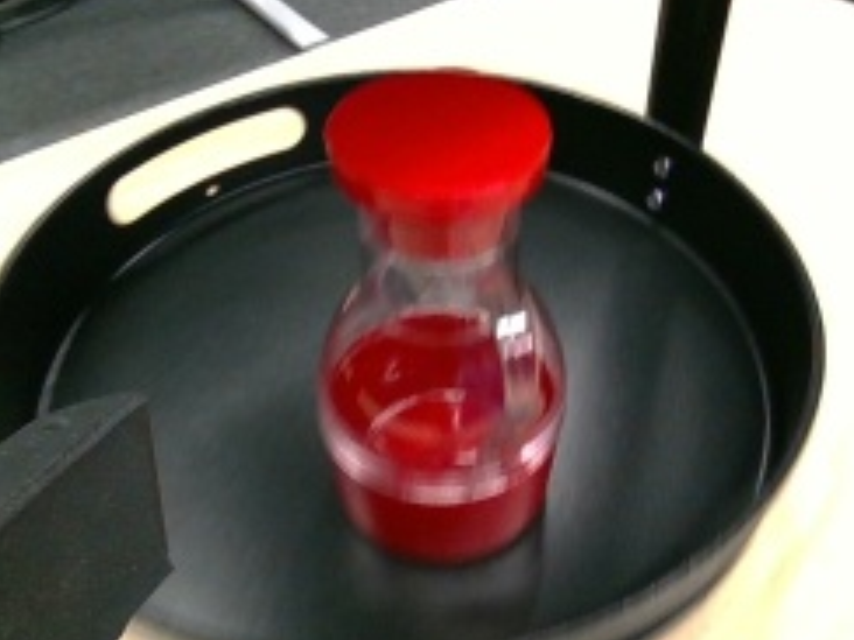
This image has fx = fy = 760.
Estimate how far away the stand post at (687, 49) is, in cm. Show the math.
Actual size ≈ 2.1 cm
Opposite edges: (656, 44), (718, 54)
Size in the image = √((718 - 656)² + (54 - 44)²) = 63 px
Depth = focal length · actual size / size in the image = 760 · 2.1 / 63 = 25.3 cm
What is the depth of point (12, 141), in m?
1.50
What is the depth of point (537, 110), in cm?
15.0
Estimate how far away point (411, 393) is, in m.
0.17
